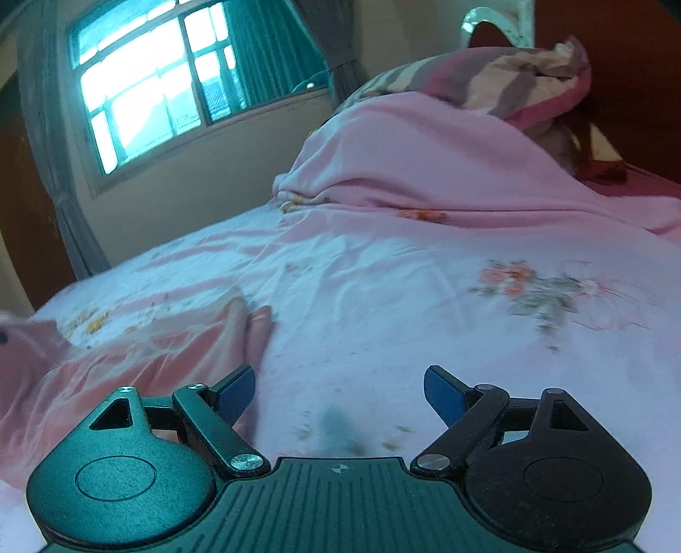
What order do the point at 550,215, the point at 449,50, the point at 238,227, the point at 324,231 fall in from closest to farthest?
the point at 550,215, the point at 324,231, the point at 238,227, the point at 449,50

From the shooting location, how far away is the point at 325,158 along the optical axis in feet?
1.746

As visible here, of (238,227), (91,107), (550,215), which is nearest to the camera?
(550,215)

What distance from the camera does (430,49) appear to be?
1.134 metres

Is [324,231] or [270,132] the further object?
[270,132]

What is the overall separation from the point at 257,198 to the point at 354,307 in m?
1.531

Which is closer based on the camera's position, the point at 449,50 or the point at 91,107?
the point at 449,50

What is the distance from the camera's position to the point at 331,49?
129.1cm

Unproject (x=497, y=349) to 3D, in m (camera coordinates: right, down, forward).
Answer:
(0.118, 0.041, 0.208)

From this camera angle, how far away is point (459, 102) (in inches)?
16.56

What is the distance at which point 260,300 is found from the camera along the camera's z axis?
358mm

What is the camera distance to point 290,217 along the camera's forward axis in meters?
0.609

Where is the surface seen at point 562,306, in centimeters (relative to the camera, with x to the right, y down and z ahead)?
(19.3, 1.1, 22.1)

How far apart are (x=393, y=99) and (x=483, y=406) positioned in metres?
0.520

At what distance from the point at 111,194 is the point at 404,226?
1.933 meters

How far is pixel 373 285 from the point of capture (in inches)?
12.87

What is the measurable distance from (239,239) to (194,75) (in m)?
1.508

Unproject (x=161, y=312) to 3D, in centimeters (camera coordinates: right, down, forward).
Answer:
(-26.3, 2.8, 43.3)

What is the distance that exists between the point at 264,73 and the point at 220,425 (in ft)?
6.812

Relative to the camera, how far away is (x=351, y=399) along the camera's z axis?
0.206m

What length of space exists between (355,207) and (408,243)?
0.464 ft

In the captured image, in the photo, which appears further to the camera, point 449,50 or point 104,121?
point 104,121

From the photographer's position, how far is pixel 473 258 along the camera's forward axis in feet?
1.068
